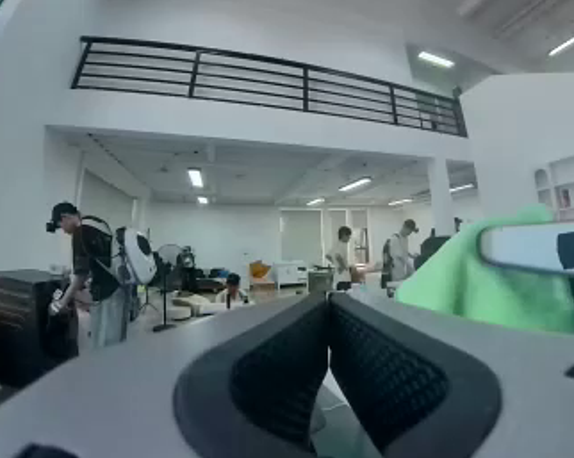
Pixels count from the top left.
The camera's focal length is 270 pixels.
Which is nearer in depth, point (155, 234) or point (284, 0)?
point (284, 0)
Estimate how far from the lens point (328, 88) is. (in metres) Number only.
3.42
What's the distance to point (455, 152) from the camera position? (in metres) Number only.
3.65
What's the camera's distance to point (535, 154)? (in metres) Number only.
2.59
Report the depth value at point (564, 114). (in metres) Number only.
2.09
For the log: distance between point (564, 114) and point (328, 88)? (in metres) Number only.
3.22
